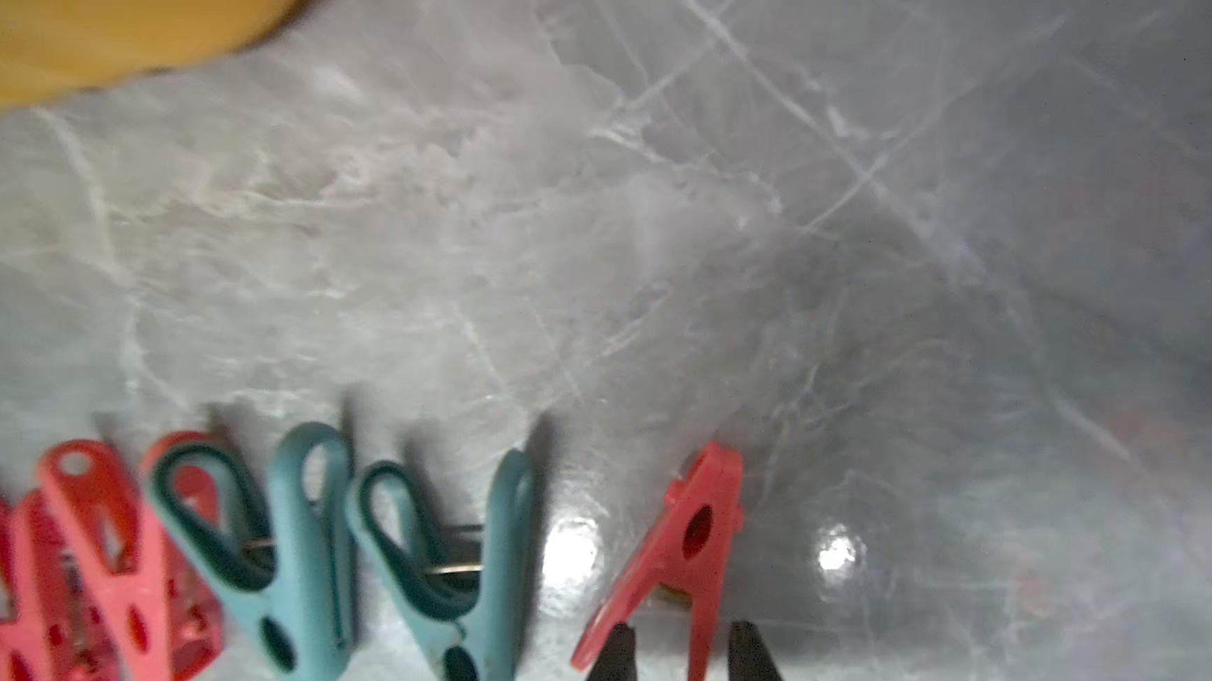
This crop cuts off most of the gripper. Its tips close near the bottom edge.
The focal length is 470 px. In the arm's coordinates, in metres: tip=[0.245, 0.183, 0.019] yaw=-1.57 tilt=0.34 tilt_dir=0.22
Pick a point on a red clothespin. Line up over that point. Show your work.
Red clothespin: pixel (692, 546)
Going straight down, the gripper lands at: (672, 613)
Error right in the picture ≈ 0.005 m
Error up in the picture ≈ 0.019 m
Picture right, in the arm's axes = (cos(yaw), sin(yaw)) = (cos(-1.57), sin(-1.57)) = (0.001, -1.000)
Picture up, in the arm's axes = (-sin(yaw), cos(yaw)) = (1.000, 0.001)
Move = error right × picture right + error up × picture up = 0.005 × (0.001, -1.000) + 0.019 × (1.000, 0.001) = (0.019, -0.005) m
New position = tip + move = (0.245, 0.183) + (0.019, -0.005) = (0.264, 0.178) m
Length of the move = √(0.019² + (-0.005)²) = 0.01965 m
Lined up before moving (within 0.02 m)? 0.01965 < 0.02, so yes
